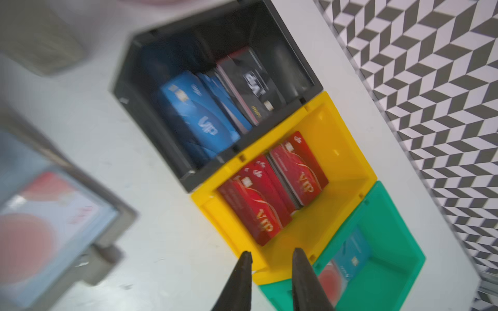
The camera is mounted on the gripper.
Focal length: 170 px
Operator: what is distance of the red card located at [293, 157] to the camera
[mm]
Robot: Approximately 238 mm.
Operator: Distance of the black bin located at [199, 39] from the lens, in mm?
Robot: Around 174 mm.
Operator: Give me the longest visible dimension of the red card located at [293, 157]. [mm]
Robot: 84 mm, roughly.
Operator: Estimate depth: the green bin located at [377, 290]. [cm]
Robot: It's roughly 22.2 cm from the lens.
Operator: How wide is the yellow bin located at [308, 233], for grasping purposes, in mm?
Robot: Close to 114 mm.
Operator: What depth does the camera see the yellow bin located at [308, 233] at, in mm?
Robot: Roughly 187 mm from the viewpoint.
